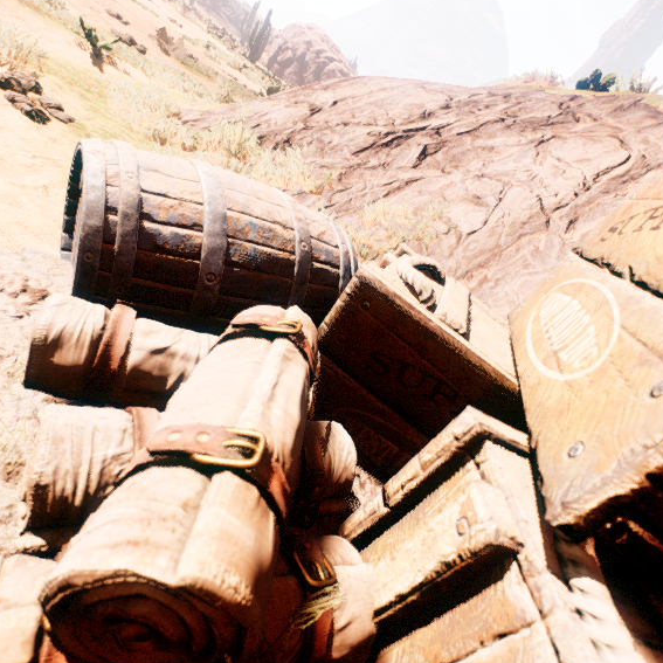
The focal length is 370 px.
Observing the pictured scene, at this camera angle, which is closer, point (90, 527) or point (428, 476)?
point (90, 527)

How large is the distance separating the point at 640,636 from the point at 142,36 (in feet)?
37.3

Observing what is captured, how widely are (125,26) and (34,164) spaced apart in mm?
8671

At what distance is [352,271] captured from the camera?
64.1 inches

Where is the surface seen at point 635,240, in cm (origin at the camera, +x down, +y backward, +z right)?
(-21, -87, 71)

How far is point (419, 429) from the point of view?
112cm

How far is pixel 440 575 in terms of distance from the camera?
1.92 ft

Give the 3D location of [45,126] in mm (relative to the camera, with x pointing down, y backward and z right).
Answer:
(-1394, -2587, -1955)

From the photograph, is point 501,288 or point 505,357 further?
point 501,288

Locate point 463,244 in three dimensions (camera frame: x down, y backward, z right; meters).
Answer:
(-0.63, -2.74, 0.96)

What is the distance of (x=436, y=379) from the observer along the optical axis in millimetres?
1054

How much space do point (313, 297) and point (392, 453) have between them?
0.66 m

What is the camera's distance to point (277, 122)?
13.0 ft

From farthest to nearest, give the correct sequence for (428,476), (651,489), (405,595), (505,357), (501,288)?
(501,288), (505,357), (428,476), (405,595), (651,489)

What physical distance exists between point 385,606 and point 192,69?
1072 centimetres

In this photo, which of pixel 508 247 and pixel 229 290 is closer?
pixel 229 290

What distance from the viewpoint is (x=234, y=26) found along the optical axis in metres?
61.8

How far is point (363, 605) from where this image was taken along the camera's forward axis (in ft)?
2.20

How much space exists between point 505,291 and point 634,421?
2.34m

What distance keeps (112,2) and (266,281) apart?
1294 centimetres

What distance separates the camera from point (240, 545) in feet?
1.30

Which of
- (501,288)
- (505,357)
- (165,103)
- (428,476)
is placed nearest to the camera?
(428,476)

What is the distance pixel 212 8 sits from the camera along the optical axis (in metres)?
60.2
